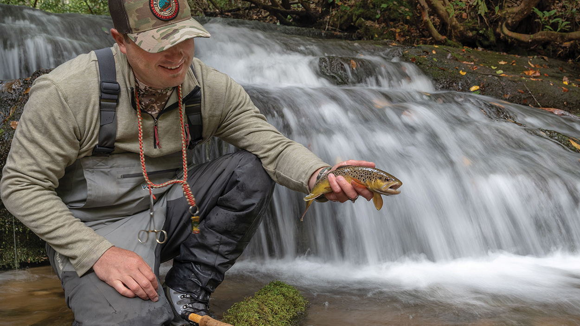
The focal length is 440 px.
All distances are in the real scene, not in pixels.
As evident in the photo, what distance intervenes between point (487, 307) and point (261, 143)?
1.66 m

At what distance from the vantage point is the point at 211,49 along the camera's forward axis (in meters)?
7.32

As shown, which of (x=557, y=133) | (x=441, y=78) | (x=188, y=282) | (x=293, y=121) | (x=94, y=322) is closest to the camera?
(x=94, y=322)

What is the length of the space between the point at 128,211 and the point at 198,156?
59.0 inches

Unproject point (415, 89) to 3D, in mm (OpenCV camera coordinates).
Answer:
(1929, -1127, 6824)

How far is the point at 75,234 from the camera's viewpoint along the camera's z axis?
1.95 meters

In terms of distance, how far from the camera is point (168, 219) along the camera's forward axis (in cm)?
243

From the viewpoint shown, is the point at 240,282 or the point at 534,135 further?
the point at 534,135

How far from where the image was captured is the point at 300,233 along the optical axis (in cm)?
374

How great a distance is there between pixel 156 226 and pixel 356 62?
205 inches

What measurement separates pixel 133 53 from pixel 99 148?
48 cm

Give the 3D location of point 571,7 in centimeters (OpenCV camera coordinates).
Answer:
(526, -290, 830)

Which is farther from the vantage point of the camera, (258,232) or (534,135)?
(534,135)

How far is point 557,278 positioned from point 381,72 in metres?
4.41

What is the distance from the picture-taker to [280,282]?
2.69m

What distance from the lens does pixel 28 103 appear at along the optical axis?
1951 mm

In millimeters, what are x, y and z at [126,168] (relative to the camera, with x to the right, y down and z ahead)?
(-828, 28, 2248)

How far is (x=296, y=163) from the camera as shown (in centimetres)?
229

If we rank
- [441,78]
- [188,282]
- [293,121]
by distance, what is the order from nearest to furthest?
[188,282] < [293,121] < [441,78]

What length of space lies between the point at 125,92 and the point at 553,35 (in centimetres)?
871

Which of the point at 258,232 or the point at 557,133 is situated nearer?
the point at 258,232

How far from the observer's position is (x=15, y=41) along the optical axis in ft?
19.0

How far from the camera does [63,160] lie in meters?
2.03
